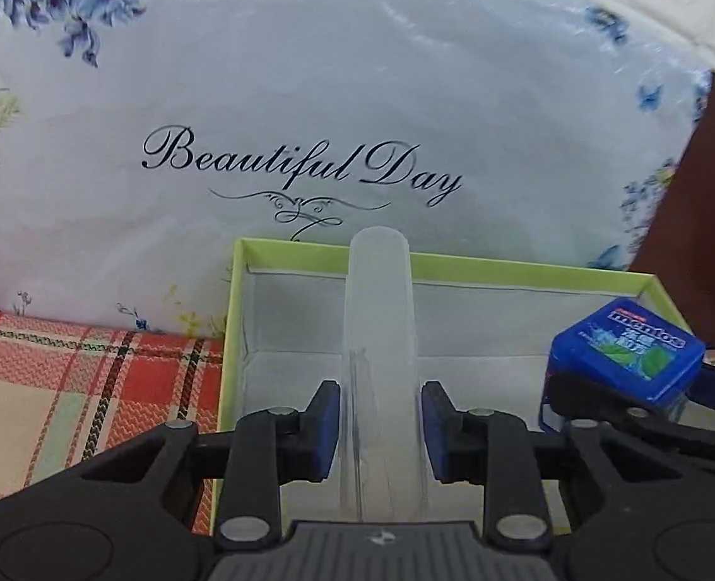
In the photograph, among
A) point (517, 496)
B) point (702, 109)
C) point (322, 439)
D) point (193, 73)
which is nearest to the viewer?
point (517, 496)

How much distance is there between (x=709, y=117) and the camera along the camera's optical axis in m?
0.230

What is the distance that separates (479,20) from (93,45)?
189 mm

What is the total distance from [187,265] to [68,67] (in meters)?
0.138

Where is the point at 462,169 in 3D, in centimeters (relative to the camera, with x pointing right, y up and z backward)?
(5.7, 6.6, -24.7)

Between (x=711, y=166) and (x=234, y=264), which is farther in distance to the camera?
(x=711, y=166)

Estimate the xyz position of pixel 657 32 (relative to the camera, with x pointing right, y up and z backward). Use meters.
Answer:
(0.177, 0.153, -0.205)

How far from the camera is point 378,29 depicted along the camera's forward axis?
195 mm

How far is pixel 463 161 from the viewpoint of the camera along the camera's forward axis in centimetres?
24.4

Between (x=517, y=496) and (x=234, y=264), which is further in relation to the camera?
(x=234, y=264)

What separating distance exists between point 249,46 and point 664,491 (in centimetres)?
22.3

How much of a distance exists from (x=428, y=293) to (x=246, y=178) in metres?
0.123

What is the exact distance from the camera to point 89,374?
260 millimetres

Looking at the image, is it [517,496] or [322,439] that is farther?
[322,439]

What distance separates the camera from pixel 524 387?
0.998 ft

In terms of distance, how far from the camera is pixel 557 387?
16.6 centimetres

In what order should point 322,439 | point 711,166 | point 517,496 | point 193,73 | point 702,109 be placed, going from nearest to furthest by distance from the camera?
point 517,496
point 322,439
point 193,73
point 702,109
point 711,166

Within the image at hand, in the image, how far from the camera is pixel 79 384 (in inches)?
9.92

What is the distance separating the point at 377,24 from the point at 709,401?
9.10 inches

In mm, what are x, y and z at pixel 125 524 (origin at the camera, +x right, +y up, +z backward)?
(-35, -35, -58)

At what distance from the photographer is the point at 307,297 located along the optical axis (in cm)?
26.5

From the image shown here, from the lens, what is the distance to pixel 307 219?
0.261 m

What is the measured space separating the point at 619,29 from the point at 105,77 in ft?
0.886
